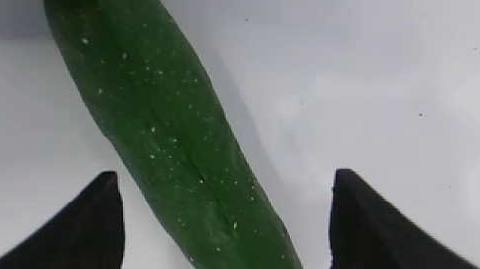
is it lined up with the cucumber at (136,71) within 2 centimeters or not
nope
Determine the axial distance between the fingertips and the cucumber at (136,71). Round it.
5 centimeters
